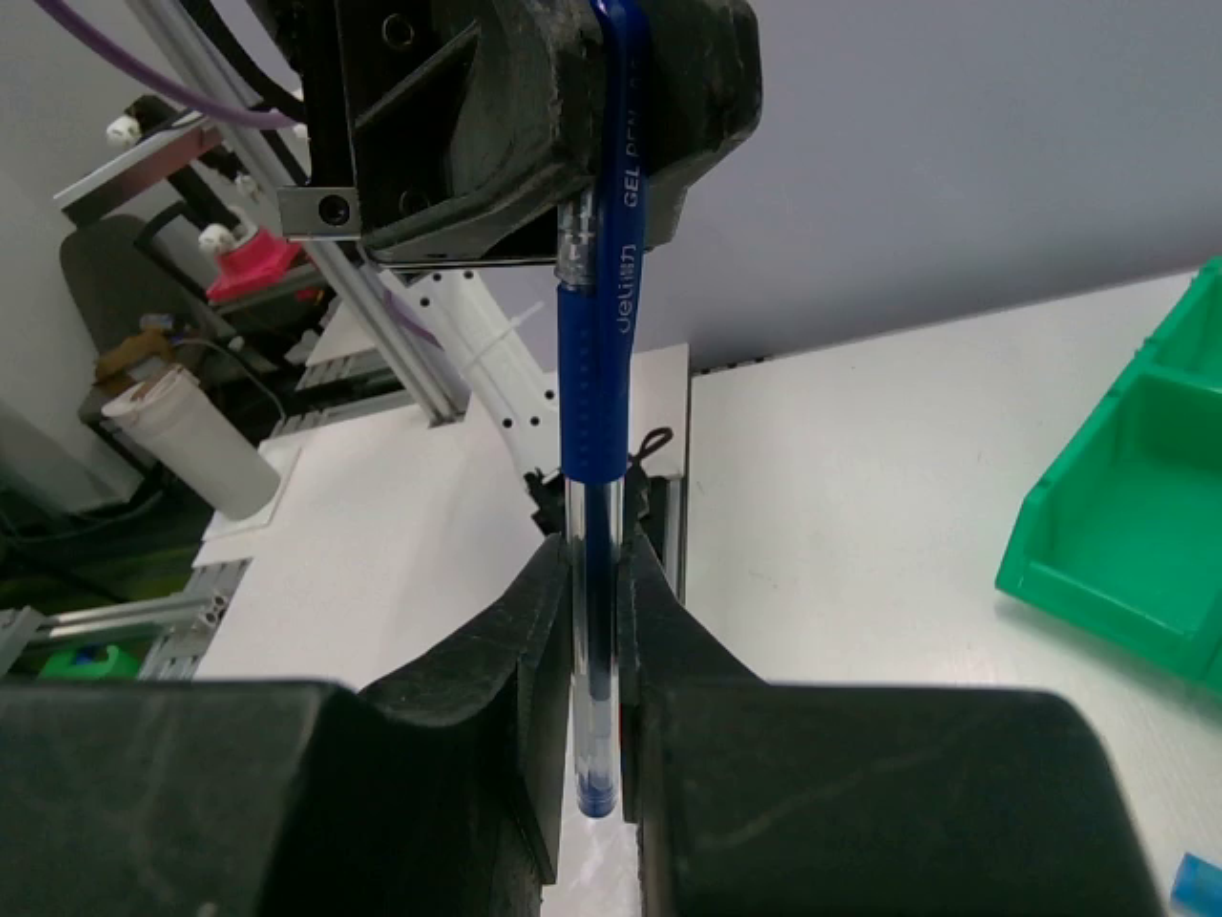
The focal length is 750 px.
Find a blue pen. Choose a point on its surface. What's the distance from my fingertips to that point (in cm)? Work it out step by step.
Where the fingertips would meet: pixel (597, 549), depth ≈ 14.9 cm
Blue pen: pixel (600, 256), depth ≈ 10.1 cm
Ahead = object depth − fingertip depth = 10.1 − 14.9 = -4.8 cm
Right of the fingertips ≈ 0.2 cm
Down from the fingertips ≈ -4.6 cm
Straight-line distance = √(ahead² + right² + down²) = √((-4.8)² + 0.2² + (-4.6)²) = 6.7 cm
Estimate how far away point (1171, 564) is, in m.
0.489
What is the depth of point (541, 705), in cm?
6.9
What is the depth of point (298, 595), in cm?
77.5
